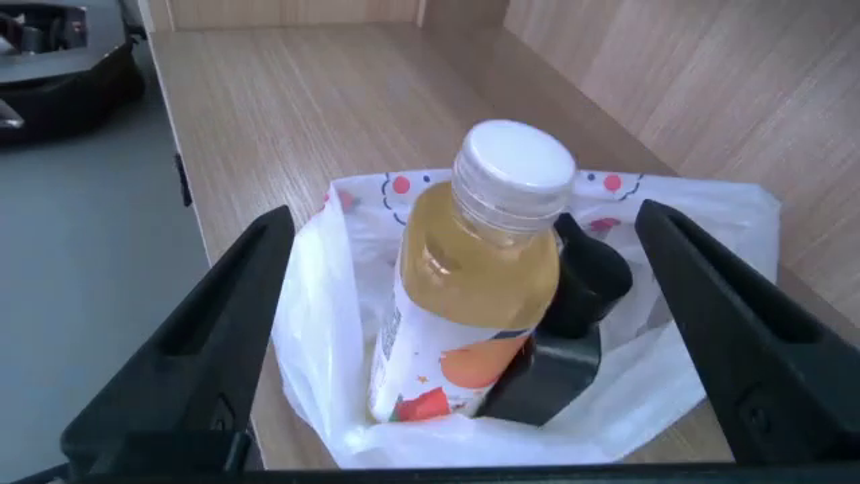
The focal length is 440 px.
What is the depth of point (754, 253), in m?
0.311
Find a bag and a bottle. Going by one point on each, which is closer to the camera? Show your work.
Bag: at (642, 391), depth ≈ 24.9 cm
Bottle: at (476, 270), depth ≈ 15.2 cm
Comparison: 15.2 < 24.9
Closer: bottle
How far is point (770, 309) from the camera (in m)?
0.082
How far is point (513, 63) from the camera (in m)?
0.646
